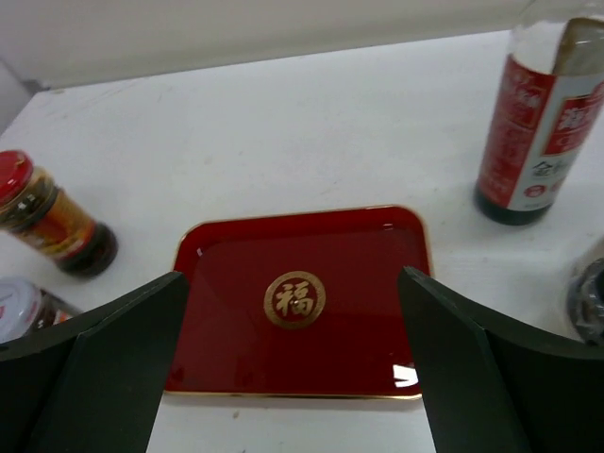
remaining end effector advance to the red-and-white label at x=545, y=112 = 11.9 cm
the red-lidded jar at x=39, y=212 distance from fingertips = 28.7 cm
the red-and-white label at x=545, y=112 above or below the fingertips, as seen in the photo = above
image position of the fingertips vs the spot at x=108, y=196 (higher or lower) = lower
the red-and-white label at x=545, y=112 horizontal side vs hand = right
